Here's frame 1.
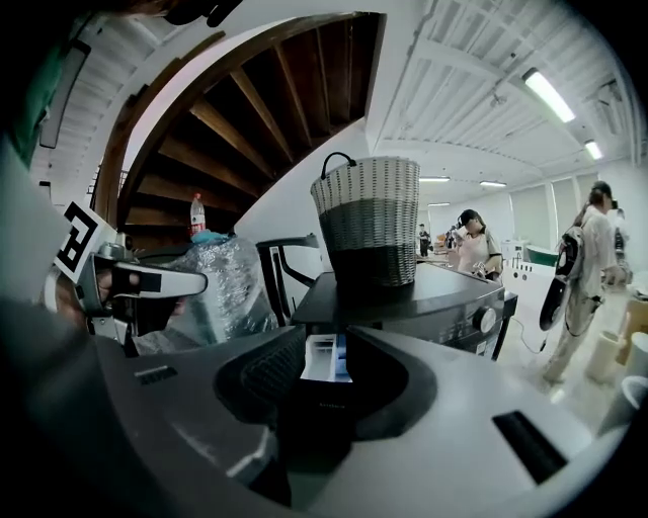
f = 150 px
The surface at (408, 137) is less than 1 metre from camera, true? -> No.
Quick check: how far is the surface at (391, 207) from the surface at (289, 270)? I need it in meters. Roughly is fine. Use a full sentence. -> As the crow flies, the surface at (391, 207) to the surface at (289, 270) is 0.9 metres.
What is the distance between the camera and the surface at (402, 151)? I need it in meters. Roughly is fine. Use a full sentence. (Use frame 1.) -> Along the camera's viewing axis, the surface at (402, 151) is 2.3 metres out.
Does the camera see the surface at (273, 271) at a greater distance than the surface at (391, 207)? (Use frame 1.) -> Yes.
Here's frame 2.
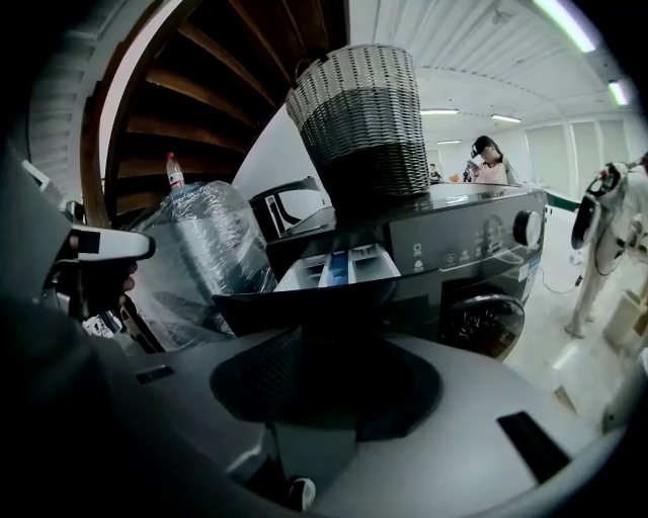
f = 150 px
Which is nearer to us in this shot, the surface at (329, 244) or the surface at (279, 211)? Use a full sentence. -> Comparing how far the surface at (329, 244) and the surface at (279, 211) are from the camera, the nearer is the surface at (329, 244).
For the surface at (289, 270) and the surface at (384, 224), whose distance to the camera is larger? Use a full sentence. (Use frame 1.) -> Between the surface at (384, 224) and the surface at (289, 270), the one that lies farther from the camera is the surface at (289, 270).
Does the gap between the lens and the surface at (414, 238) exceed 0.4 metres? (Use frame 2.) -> No.
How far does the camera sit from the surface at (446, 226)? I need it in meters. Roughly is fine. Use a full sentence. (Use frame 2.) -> The depth at the surface at (446, 226) is 0.2 metres.
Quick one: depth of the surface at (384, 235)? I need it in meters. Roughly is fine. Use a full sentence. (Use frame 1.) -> The photo places the surface at (384, 235) at a depth of 0.5 metres.
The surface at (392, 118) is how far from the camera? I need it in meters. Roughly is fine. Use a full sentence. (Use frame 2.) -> The estimated depth of the surface at (392, 118) from the camera is 0.3 metres.
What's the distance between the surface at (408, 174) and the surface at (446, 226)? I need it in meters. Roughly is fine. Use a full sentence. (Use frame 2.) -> The segment joining the surface at (408, 174) and the surface at (446, 226) has a length of 0.2 metres.
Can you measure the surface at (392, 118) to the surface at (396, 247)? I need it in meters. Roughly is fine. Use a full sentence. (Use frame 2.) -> distance from the surface at (392, 118) to the surface at (396, 247) is roughly 0.3 metres
